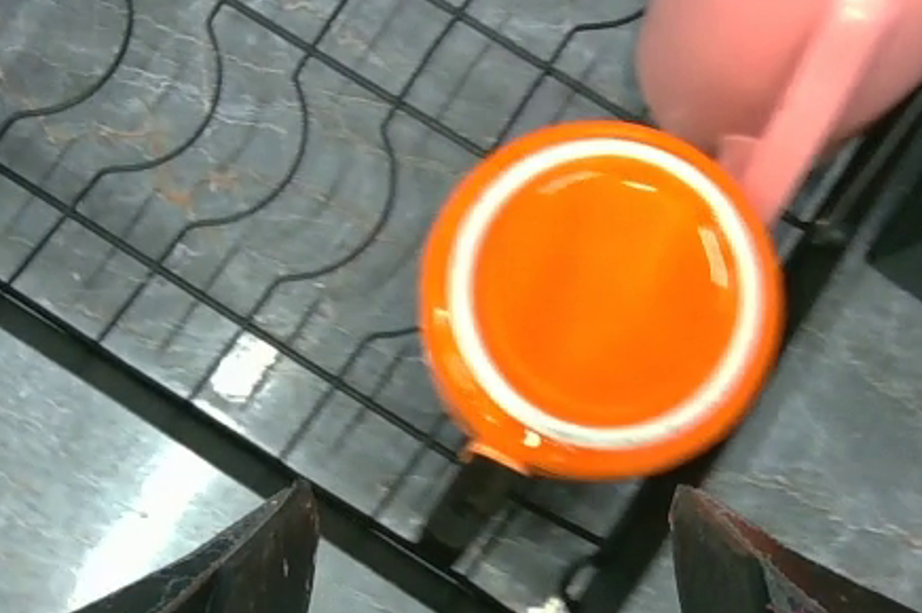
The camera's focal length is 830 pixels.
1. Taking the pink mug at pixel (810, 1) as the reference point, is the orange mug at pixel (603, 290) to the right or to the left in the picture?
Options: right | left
left
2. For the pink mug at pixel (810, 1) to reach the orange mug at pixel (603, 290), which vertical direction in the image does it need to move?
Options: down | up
down
